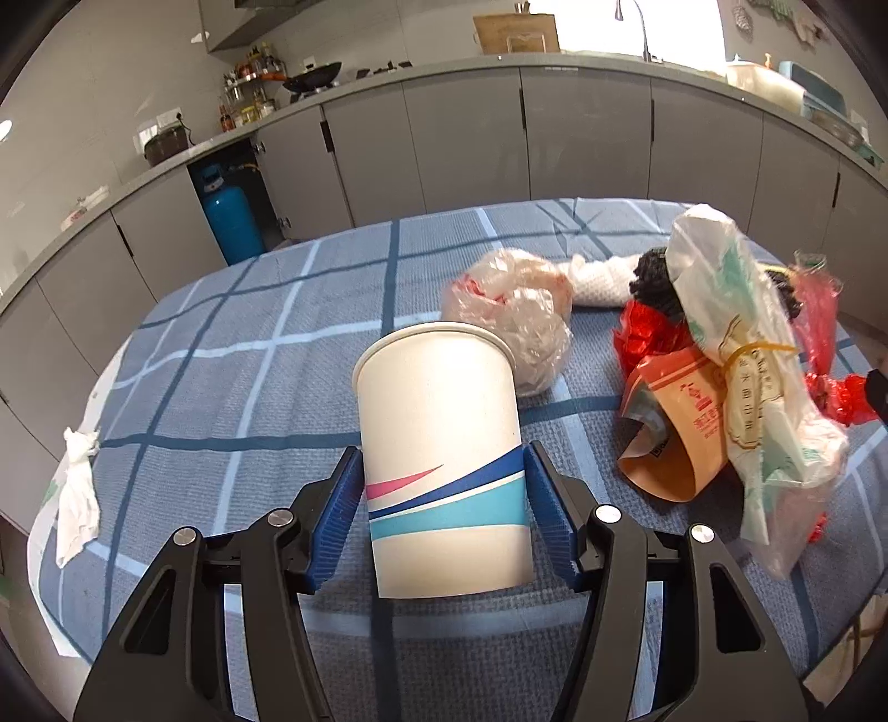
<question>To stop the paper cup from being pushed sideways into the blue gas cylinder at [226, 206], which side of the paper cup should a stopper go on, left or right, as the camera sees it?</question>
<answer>Left</answer>
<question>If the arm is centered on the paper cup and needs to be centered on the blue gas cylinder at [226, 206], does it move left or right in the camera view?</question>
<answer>Left</answer>
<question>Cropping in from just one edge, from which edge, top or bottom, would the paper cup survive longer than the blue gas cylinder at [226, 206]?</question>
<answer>Top</answer>
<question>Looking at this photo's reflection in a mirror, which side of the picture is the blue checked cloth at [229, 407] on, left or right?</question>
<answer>Right</answer>
